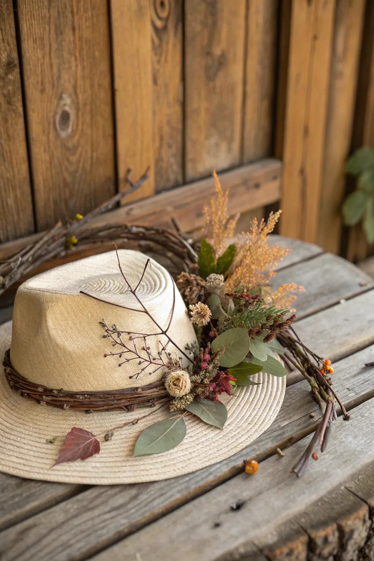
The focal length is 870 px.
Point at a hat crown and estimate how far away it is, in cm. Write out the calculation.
Location: (100, 325)
Edge pixels: (12, 337), (185, 312)
Span in the image = √((185 - 12)² + (337 - 312)²) = 175 px
True span ≈ 16.6 cm
Distance = focal length × true span / span in the image = 870 × 16.6 / 175 = 82.5 cm
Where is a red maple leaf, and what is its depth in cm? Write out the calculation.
Location: (78, 446)
Edge pixels: (52, 466), (95, 436)
Span in the image = √((95 - 52)² + (466 - 436)²) = 52 px
True span ≈ 4.8 cm
Distance = focal length × true span / span in the image = 870 × 4.8 / 52 = 80.3 cm
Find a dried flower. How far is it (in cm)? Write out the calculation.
Location: (218, 218)
Edge pixels: (214, 171), (220, 254)
Span in the image = √((220 - 214)² + (254 - 171)²) = 83 px
True span ≈ 9.5 cm
Distance = focal length × true span / span in the image = 870 × 9.5 / 83 = 99.6 cm
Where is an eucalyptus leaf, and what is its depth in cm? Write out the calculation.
Location: (160, 436)
Edge pixels: (132, 453), (185, 423)
Span in the image = √((185 - 132)² + (453 - 423)²) = 61 px
True span ≈ 5.6 cm
Distance = focal length × true span / span in the image = 870 × 5.6 / 61 = 79.9 cm
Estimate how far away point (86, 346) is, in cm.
81.7
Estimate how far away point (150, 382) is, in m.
0.843
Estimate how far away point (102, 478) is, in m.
0.779
